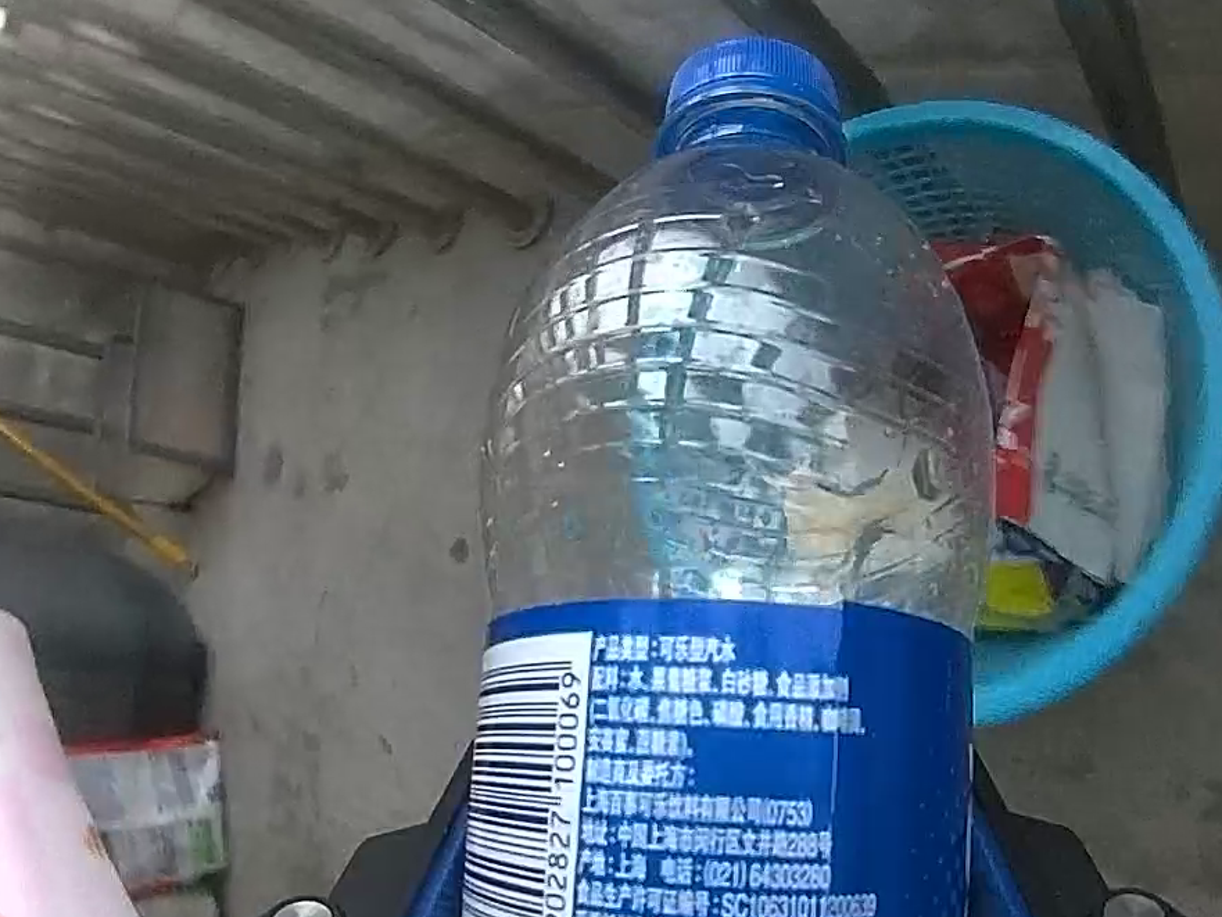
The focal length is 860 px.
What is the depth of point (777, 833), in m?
0.075
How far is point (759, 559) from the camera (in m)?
0.086
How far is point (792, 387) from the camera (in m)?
0.092
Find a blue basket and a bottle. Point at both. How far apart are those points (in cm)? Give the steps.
Blue basket: pixel (970, 169), depth: about 32.3 cm
Bottle: pixel (738, 414), depth: about 9.1 cm
Gap in the image plane: about 17.6 cm
Depth gap = 32.3 - 9.1 = 23.2 cm
Distance = sqrt(gap in the image plane^2 + depth gap^2) = sqrt(17.6^2 + 23.2^2) = 29.1 cm
